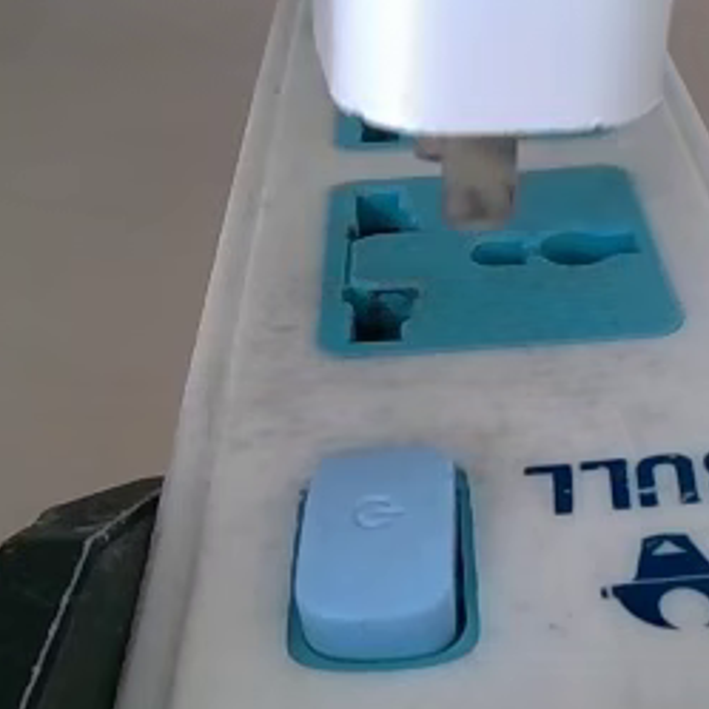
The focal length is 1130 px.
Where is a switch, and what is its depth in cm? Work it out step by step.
Position in the image: (374, 585)
Endpoints: (297, 555), (459, 555)
Size in pixels = 459 - 297 = 162 px
Real size: about 1.1 cm
Distance from the camera = focal length * real size / size in pixels = 1130 * 1.1 / 162 = 7.7 cm
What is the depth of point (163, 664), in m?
0.07
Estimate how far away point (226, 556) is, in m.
0.08
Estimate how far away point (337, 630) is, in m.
0.07
